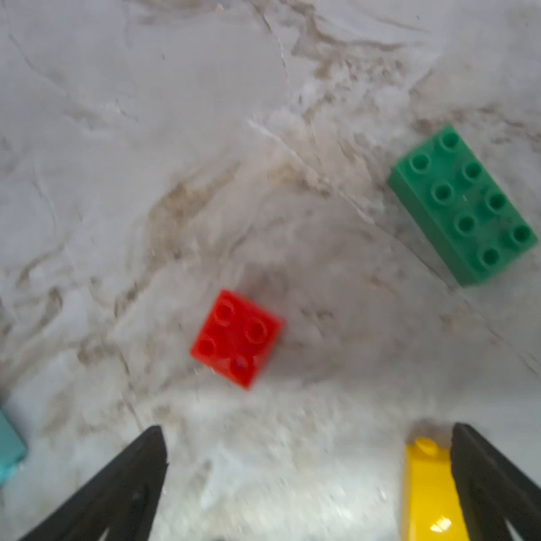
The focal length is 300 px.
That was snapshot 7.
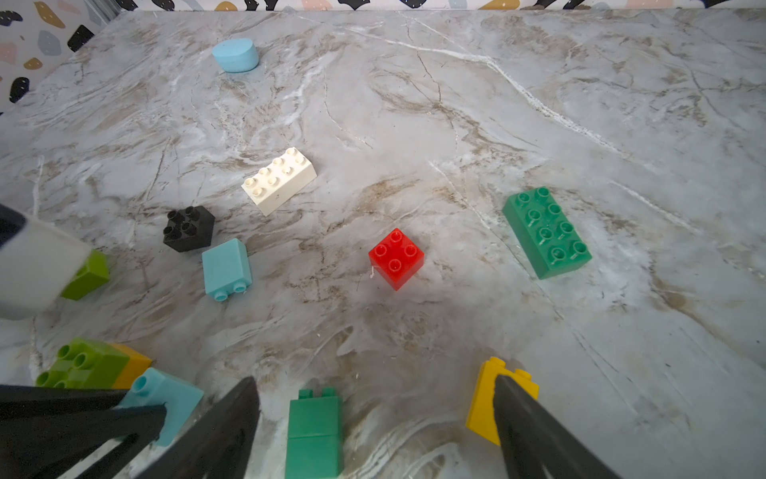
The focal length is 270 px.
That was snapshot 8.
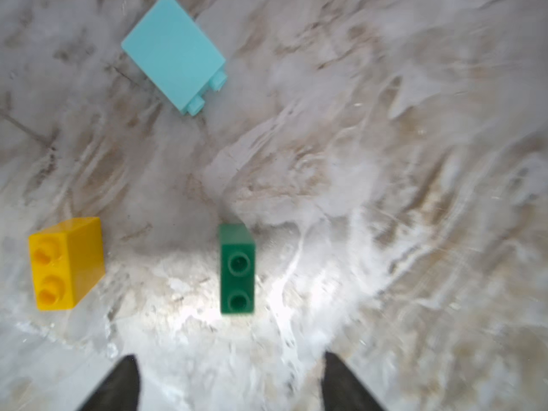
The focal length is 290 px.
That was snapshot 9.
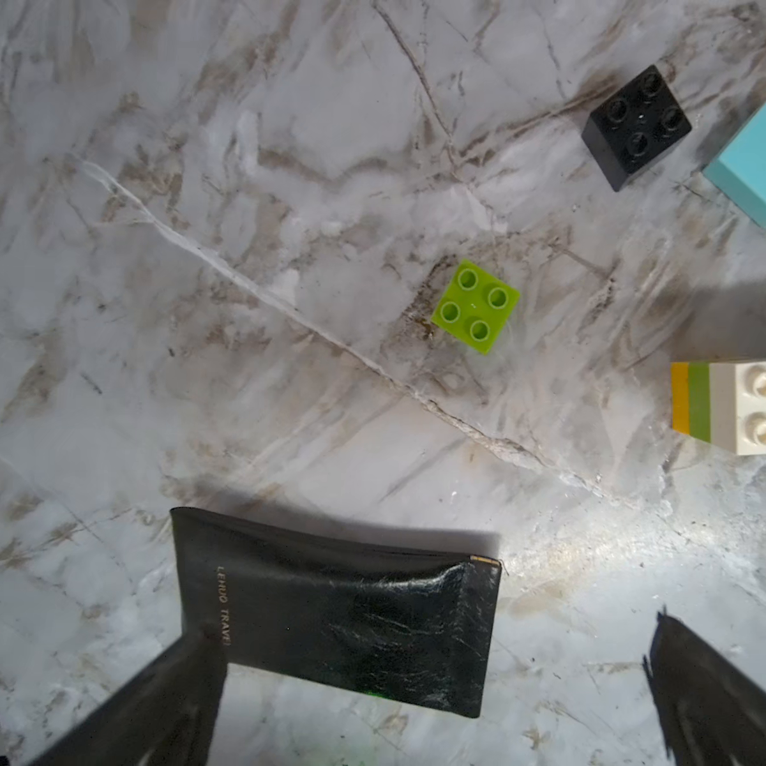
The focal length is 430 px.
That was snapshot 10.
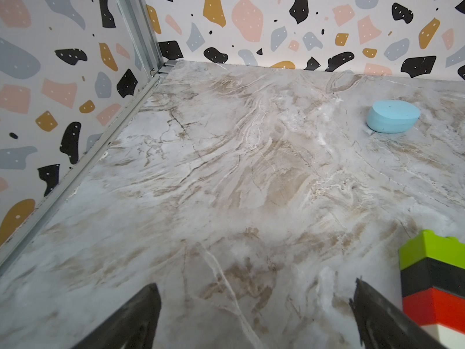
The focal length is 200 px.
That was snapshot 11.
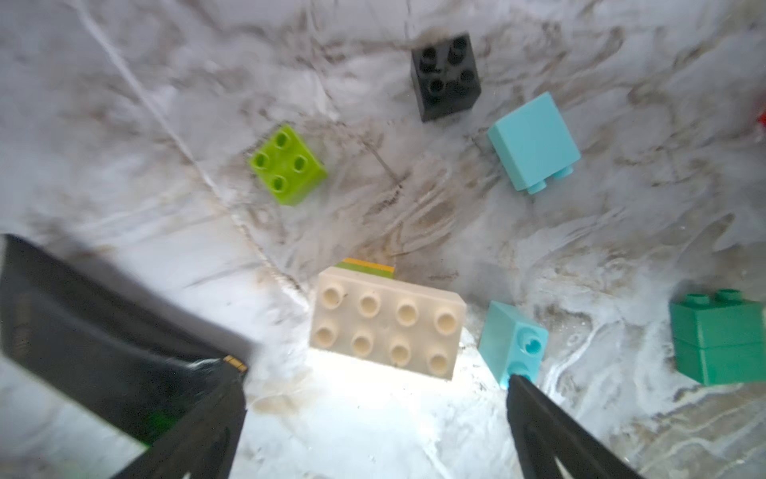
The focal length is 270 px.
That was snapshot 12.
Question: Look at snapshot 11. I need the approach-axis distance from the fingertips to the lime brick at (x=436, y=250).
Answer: 4.2 centimetres ahead.

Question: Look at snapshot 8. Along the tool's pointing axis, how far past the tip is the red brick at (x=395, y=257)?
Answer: 11.7 centimetres forward.

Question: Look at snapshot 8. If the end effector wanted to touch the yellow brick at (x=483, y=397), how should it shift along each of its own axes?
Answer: The yellow brick at (x=483, y=397) is 6.3 centimetres to the right, 6.5 centimetres down and 4.3 centimetres forward.

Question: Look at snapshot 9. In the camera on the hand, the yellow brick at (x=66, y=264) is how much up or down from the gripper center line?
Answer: A correction of 1.1 centimetres up.

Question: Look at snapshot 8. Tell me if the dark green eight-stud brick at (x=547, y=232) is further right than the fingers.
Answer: yes

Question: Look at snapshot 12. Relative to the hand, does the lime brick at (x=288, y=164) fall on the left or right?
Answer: I'd say left.

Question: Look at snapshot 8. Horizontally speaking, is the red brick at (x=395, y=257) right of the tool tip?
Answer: yes

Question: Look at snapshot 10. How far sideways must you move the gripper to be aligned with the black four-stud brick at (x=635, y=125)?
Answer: Estimate: 8.7 centimetres to the right.

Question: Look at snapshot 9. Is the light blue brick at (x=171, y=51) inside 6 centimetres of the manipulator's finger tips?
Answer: no

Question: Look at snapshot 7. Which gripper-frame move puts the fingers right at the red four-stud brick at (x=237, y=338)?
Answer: 3.3 centimetres to the left, 0.2 centimetres up and 4.5 centimetres forward, gripper frame.

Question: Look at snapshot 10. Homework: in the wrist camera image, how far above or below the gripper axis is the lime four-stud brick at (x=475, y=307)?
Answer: Move 3.2 centimetres up.

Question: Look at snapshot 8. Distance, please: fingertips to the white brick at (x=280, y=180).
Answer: Roughly 21.1 centimetres.

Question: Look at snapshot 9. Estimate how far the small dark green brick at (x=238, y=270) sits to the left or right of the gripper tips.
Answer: I'd say 0.3 centimetres to the right.

